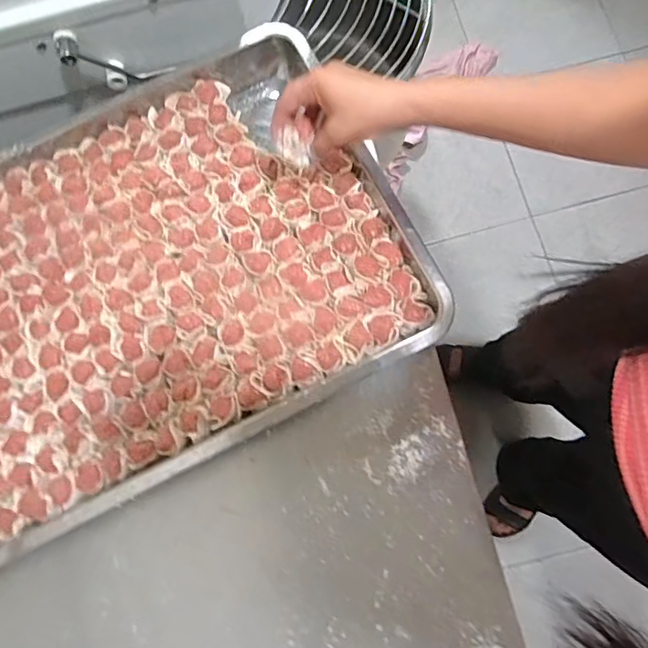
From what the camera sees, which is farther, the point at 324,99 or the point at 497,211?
the point at 497,211

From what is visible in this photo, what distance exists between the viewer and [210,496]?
520 mm

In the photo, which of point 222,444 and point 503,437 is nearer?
point 222,444

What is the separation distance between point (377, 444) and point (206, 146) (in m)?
0.360

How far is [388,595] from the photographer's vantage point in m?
0.489

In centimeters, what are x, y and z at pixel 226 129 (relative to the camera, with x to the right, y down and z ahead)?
(-10.3, -21.2, 55.5)

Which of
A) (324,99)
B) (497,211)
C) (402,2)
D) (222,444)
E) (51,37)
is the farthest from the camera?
(497,211)

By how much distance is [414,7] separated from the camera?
2.545ft

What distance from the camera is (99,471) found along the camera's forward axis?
50.6 centimetres

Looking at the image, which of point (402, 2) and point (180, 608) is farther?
point (402, 2)

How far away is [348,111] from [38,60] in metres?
0.430

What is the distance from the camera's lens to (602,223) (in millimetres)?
1281

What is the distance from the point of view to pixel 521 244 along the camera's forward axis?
1327 mm

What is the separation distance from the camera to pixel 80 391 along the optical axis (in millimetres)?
522

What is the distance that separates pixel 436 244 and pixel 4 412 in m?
1.077

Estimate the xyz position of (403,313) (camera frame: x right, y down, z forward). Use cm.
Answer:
(7.9, -1.3, 50.2)

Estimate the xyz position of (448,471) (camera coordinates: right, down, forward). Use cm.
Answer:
(12.1, 13.9, 50.4)

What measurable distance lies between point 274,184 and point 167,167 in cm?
12.0

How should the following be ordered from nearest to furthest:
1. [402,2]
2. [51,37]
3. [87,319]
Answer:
1. [87,319]
2. [51,37]
3. [402,2]

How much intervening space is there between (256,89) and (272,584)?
52.5 centimetres

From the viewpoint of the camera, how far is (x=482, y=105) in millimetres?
382

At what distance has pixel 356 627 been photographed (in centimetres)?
48.7

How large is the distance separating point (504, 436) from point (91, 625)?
3.125 feet
